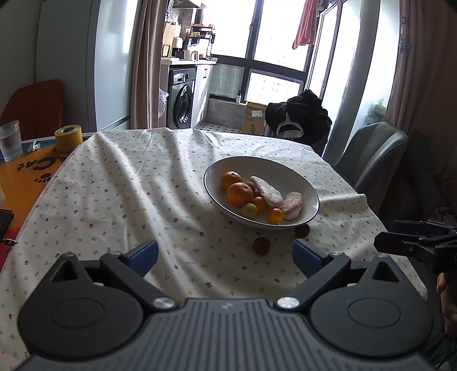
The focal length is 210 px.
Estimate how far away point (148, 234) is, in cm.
27.7
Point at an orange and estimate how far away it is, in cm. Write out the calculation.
Position in the image: (240, 193)
Edges: (227, 198), (251, 189)
Size in pixels = √((251 − 227)² + (198 − 189)²) = 26 px
Real size ≈ 4.1 cm
Distance = focal length × real size ÷ size in pixels = 210 × 4.1 ÷ 26 = 33.1 cm
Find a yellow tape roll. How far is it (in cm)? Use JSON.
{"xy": [68, 137], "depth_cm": 42.3}
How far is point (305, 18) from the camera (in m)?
1.54
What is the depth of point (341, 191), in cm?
47.5
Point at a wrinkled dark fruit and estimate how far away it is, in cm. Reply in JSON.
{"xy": [260, 245], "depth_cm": 28.5}
